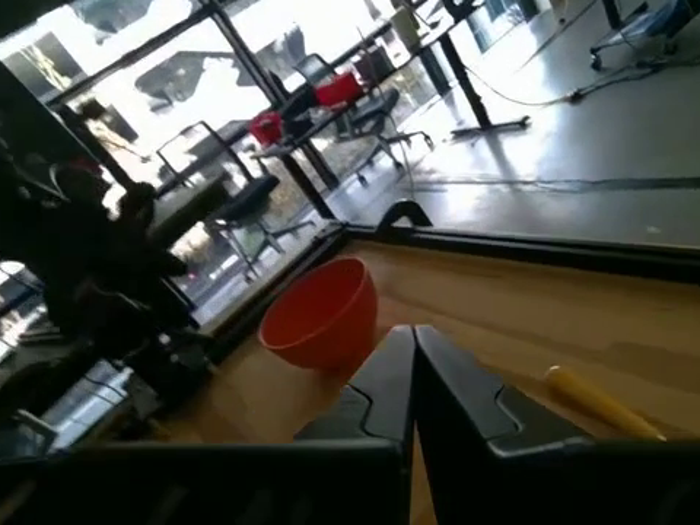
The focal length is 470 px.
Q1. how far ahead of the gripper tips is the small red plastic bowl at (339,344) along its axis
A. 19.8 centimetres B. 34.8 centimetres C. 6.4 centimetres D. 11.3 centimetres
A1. B

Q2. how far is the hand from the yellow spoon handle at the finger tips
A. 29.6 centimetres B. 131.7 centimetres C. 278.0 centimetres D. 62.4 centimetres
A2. A

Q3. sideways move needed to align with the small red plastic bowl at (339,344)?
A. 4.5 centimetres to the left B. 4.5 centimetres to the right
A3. A

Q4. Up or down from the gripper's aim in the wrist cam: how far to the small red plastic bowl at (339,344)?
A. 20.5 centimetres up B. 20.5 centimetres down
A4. B

